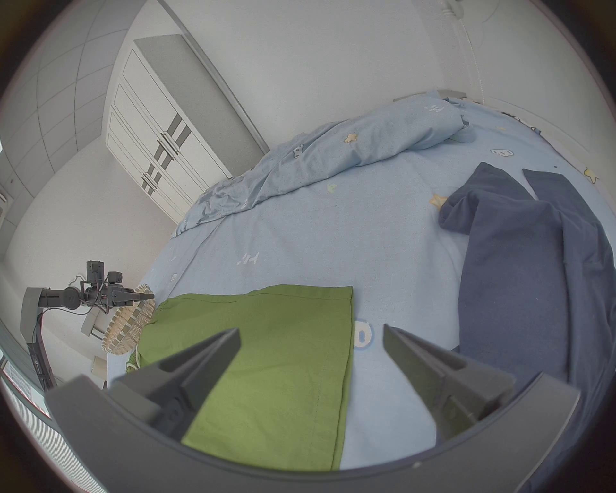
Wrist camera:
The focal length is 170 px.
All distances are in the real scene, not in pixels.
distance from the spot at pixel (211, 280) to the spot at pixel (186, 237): 58.2 centimeters
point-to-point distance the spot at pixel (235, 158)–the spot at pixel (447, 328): 147.7 centimeters
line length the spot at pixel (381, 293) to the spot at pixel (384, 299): 0.7 centimeters
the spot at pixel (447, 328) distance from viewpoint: 10.4 centimeters
